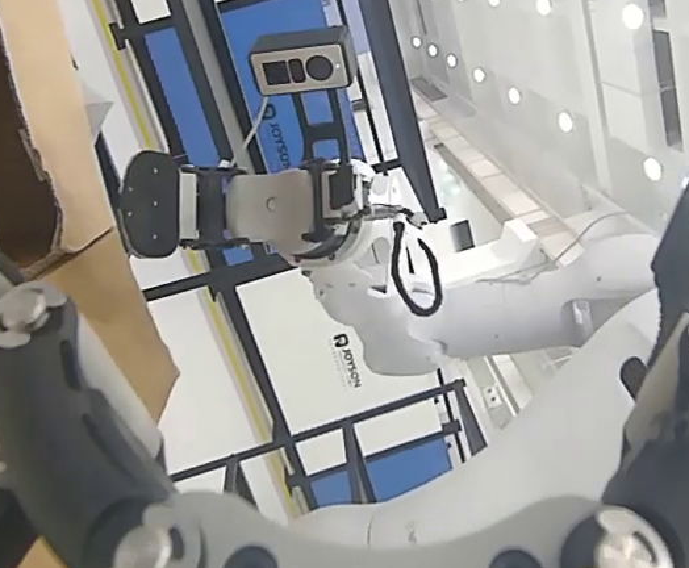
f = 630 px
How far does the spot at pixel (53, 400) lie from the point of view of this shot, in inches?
3.2

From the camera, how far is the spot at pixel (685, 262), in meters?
0.096

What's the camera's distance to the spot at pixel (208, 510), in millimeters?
70

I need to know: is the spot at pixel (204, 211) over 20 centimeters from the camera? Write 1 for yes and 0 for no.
1

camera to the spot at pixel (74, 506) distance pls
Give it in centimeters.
7.7

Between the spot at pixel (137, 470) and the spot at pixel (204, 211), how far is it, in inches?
12.3

